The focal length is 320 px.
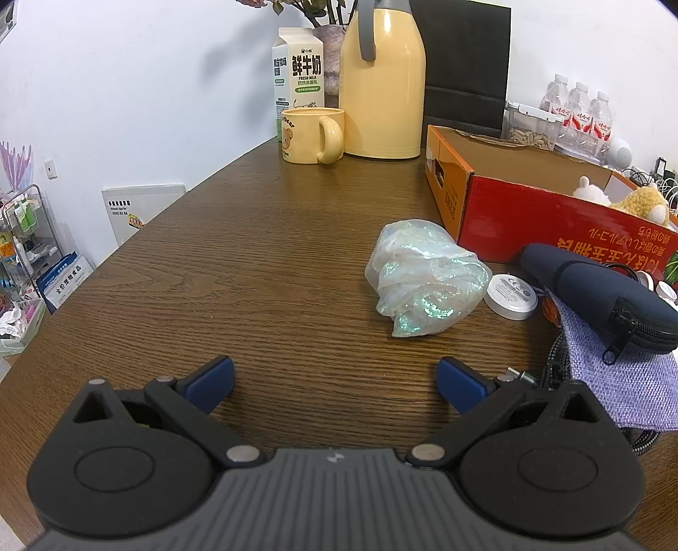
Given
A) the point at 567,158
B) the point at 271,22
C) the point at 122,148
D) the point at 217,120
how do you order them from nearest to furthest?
the point at 567,158, the point at 271,22, the point at 217,120, the point at 122,148

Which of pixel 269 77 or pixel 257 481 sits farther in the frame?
pixel 269 77

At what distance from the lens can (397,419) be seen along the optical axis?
0.136 metres

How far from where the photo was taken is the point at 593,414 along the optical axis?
6.3 centimetres

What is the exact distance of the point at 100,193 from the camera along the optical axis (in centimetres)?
91.5

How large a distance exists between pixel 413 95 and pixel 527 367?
0.424 meters

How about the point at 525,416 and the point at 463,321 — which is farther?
the point at 463,321

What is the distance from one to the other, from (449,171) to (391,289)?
0.166 meters

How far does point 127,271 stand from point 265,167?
0.873 ft

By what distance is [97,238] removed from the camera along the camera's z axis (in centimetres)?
105.7

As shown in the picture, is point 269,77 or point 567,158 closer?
point 567,158

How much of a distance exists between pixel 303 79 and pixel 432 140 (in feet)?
0.965

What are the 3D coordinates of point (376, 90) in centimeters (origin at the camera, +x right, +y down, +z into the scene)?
(5.7, -28.1, 39.8)

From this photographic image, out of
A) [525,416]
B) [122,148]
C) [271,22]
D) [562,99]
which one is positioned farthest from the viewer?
[122,148]

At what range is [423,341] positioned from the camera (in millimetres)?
175

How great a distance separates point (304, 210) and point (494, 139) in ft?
0.943

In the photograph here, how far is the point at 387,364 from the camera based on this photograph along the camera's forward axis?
0.163m

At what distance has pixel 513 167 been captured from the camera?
38.3 cm

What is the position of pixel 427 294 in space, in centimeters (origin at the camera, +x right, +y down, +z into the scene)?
(4.2, 0.5, 14.5)

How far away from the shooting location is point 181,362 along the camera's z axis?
16.0cm

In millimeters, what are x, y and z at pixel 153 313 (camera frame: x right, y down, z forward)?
(-126, 20, 190)

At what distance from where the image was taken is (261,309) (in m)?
0.196

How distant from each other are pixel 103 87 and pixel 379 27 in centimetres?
92.3
